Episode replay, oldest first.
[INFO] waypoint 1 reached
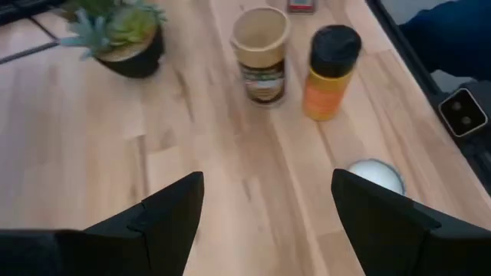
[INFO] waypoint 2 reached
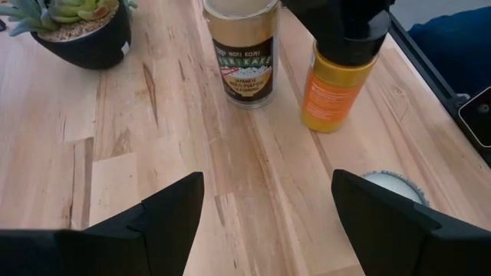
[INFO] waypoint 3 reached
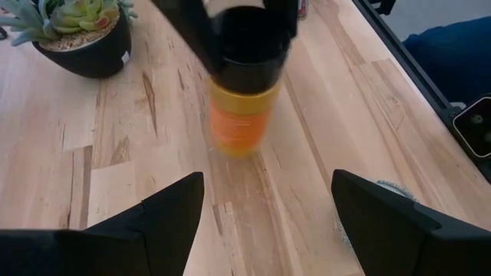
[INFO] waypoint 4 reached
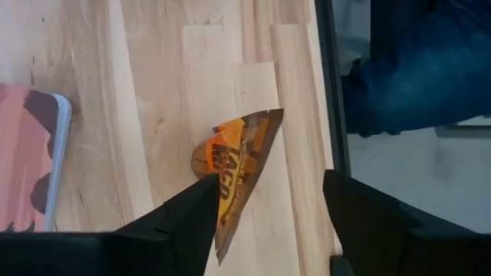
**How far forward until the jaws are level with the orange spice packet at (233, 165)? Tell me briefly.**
That'd be 4.5 centimetres.

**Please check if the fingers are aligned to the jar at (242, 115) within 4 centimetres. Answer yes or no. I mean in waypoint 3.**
yes

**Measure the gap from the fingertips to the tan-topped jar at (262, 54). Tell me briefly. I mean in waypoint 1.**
I'd put it at 15.9 centimetres.

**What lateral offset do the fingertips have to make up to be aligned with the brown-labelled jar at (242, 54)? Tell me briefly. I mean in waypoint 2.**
It comes to 1.5 centimetres to the left.

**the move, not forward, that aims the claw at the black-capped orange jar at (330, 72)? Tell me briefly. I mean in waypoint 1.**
6.5 centimetres to the right and 3.7 centimetres up should do it.

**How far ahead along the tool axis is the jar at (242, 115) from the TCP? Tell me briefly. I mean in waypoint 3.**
Roughly 5.4 centimetres.

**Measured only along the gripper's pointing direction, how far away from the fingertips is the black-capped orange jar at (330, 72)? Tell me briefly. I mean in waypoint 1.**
The black-capped orange jar at (330, 72): 13.7 centimetres.

